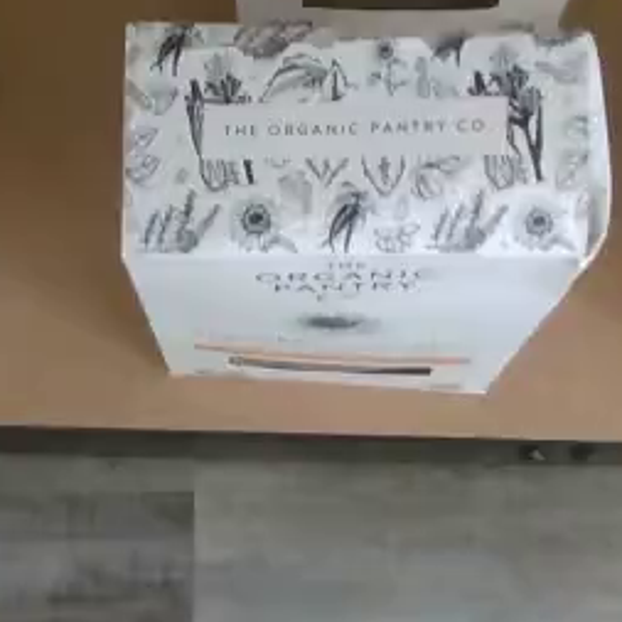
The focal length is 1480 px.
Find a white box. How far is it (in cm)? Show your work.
Location: (355, 210)
Edge pixels: (126, 195), (605, 218)
Size in pixels = √((605 − 126)² + (218 − 195)²) = 480 px
Real size ≈ 12.1 cm
Depth = focal length × real size ÷ size in pixels = 1480 × 12.1 ÷ 480 = 37.3 cm
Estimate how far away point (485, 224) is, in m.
0.38
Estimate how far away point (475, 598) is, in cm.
61.4
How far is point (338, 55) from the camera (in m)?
0.38
